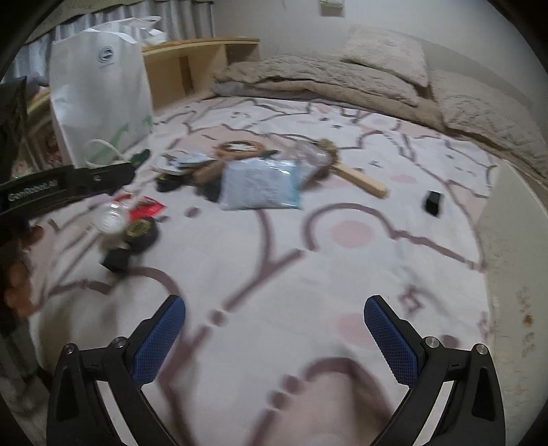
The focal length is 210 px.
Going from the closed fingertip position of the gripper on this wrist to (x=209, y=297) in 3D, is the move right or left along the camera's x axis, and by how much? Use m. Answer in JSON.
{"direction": "left", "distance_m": 0.059}

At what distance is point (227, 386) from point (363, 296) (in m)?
0.128

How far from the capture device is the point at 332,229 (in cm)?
21.9

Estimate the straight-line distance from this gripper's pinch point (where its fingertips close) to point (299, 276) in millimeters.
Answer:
57

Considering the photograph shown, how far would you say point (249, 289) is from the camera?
0.177 meters

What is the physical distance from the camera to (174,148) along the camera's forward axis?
399 mm

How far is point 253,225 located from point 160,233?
0.389 ft

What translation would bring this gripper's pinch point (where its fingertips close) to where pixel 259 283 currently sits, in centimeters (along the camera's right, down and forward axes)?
(-1.5, 0.4, 5.1)

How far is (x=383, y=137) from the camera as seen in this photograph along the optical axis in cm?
39.2

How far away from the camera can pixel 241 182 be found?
257mm

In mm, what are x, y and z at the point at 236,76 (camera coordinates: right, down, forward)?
(-165, -673, 695)

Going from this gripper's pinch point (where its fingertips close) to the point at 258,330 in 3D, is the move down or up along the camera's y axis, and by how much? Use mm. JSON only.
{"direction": "down", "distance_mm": 35}

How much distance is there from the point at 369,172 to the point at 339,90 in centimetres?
50.6

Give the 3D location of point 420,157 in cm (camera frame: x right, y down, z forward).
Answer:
(28.9, -15.7, 33.1)

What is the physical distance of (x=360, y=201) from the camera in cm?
25.0

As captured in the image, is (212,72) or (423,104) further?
(212,72)

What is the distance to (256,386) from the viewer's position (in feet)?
0.388

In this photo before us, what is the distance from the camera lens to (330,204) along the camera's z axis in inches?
9.88

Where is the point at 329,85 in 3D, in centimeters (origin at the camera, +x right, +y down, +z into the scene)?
(18.8, -53.0, 59.2)

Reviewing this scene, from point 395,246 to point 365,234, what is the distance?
0.114ft

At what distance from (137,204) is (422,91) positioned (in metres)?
1.032

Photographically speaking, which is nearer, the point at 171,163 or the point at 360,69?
the point at 171,163

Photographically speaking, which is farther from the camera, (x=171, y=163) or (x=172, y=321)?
(x=171, y=163)

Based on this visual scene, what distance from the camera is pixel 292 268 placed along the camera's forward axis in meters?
0.188

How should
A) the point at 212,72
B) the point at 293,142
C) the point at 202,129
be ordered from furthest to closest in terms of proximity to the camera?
the point at 212,72, the point at 202,129, the point at 293,142

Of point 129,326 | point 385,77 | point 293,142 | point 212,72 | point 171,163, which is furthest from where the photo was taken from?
point 212,72

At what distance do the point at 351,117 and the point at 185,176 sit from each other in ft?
1.474
